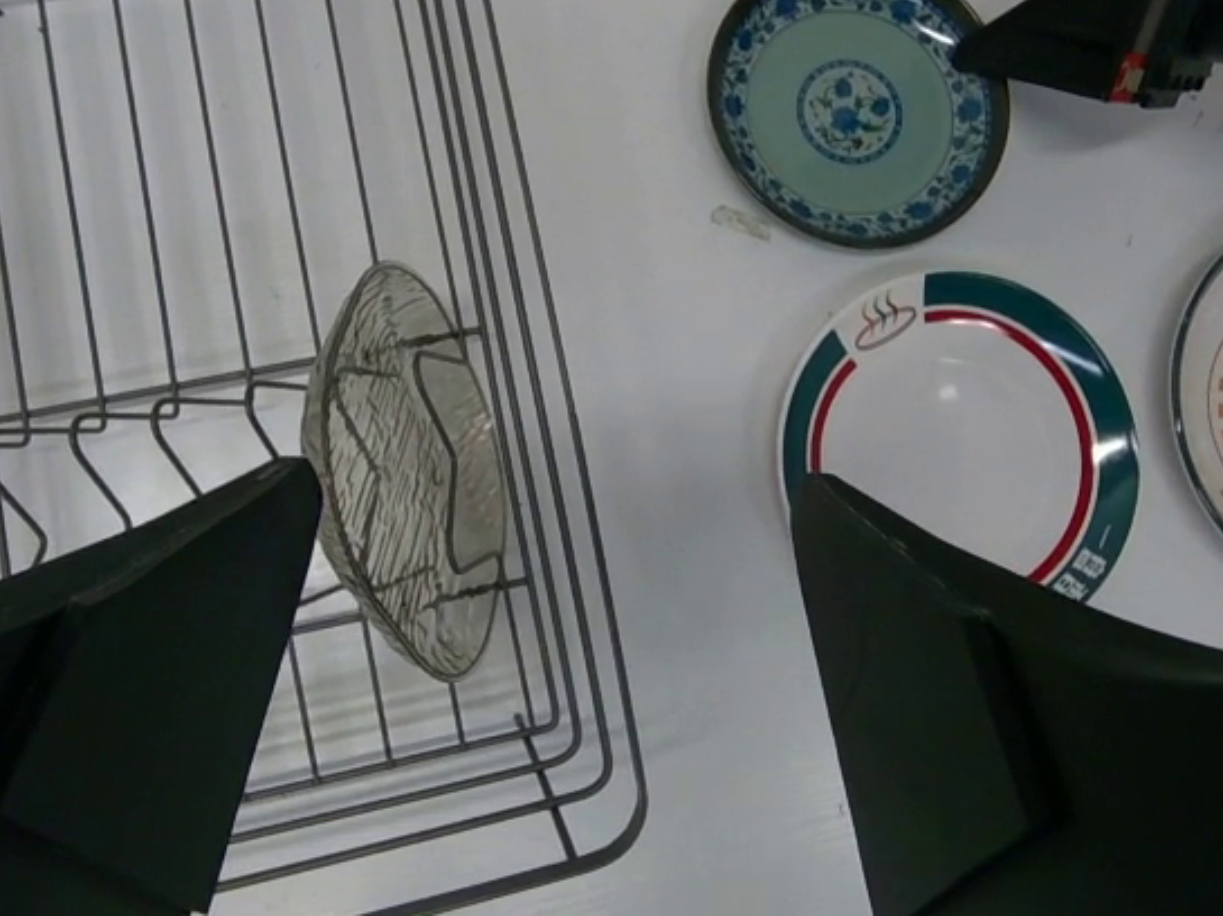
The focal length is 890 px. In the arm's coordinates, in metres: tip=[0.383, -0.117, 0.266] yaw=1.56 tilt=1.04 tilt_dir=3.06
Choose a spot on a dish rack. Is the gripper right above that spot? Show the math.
Dish rack: at (189, 75)
Where the gripper would land: (504, 507)
Offset right in the picture ≈ -0.149 m
Offset up in the picture ≈ 0.194 m
Picture right, in the arm's axes = (cos(yaw), sin(yaw)) = (cos(1.56), sin(1.56)) = (0.011, 1.000)
Picture up, in the arm's axes = (-sin(yaw), cos(yaw)) = (-1.000, 0.011)
Move = offset right · picture right + offset up · picture up = -0.149 · (0.011, 1.000) + 0.194 · (-1.000, 0.011) = (-0.196, -0.147) m
New position = tip + move = (0.383, -0.117) + (-0.196, -0.147) = (0.187, -0.264) m
Length of the move = √((-0.196)² + (-0.147)²) = 0.245 m
Lined up (within 0.02 m)? 0.245 ≥ 0.02, so no
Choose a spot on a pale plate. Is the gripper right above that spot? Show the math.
Pale plate: at (957, 398)
Where the gripper would land: (504, 507)
Offset right in the picture ≈ 0.216 m
Offset up in the picture ≈ 0.054 m
Picture right, in the arm's axes = (cos(yaw), sin(yaw)) = (cos(1.56), sin(1.56)) = (0.011, 1.000)
Picture up, in the arm's axes = (-sin(yaw), cos(yaw)) = (-1.000, 0.011)
Move = offset right · picture right + offset up · picture up = 0.216 · (0.011, 1.000) + 0.054 · (-1.000, 0.011) = (-0.052, 0.217) m
New position = tip + move = (0.383, -0.117) + (-0.052, 0.217) = (0.331, 0.100) m
Length of the move = √((-0.052)² + 0.217²) = 0.223 m
Lined up (within 0.02 m)? 0.223 ≥ 0.02, so no
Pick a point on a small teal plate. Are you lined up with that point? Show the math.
Small teal plate: at (847, 120)
Where the gripper would land: (504, 507)
Offset right in the picture ≈ 0.164 m
Offset up in the picture ≈ 0.191 m
Picture right, in the arm's axes = (cos(yaw), sin(yaw)) = (cos(1.56), sin(1.56)) = (0.011, 1.000)
Picture up, in the arm's axes = (-sin(yaw), cos(yaw)) = (-1.000, 0.011)
Move = offset right · picture right + offset up · picture up = 0.164 · (0.011, 1.000) + 0.191 · (-1.000, 0.011) = (-0.189, 0.166) m
New position = tip + move = (0.383, -0.117) + (-0.189, 0.166) = (0.194, 0.049) m
Length of the move = √((-0.189)² + 0.166²) = 0.252 m
Lined up (within 0.02 m)? 0.252 ≥ 0.02, so no
